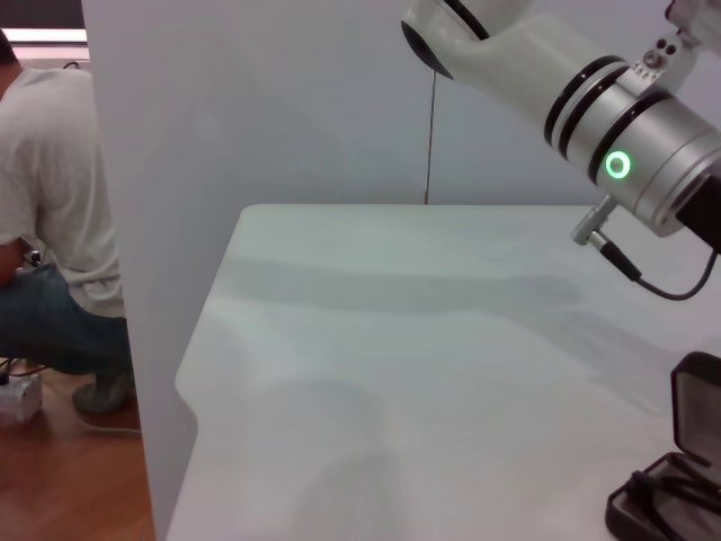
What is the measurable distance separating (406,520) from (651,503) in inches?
4.59

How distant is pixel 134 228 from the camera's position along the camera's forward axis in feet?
2.721

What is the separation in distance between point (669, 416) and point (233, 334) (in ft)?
0.942

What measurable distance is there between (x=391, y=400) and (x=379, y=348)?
64 millimetres

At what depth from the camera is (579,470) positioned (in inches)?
14.00

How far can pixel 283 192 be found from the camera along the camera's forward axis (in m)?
0.803

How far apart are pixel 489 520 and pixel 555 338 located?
18.9 cm

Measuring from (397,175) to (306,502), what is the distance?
51.2 centimetres

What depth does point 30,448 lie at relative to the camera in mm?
1453

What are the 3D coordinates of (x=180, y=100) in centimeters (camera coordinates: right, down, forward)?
(-20.9, -19.2, 76.6)

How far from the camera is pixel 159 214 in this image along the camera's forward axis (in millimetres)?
821

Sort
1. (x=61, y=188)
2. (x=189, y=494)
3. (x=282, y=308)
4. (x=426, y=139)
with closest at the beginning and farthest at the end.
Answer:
(x=189, y=494) < (x=282, y=308) < (x=426, y=139) < (x=61, y=188)

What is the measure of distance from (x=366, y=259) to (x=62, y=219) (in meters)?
0.937

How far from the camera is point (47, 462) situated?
1.415 metres

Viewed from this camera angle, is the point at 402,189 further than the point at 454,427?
Yes

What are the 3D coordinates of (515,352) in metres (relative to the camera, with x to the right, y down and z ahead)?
(0.099, 0.053, 0.461)

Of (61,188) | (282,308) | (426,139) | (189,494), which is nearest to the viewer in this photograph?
(189,494)

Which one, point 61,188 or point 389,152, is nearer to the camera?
point 389,152

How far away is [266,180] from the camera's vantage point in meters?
0.798

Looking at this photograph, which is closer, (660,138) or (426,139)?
(660,138)

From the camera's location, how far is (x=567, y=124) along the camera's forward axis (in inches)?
15.76

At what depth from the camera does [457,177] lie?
2.587ft

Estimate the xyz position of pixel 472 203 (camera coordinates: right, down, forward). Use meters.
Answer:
(0.123, -0.082, 0.802)
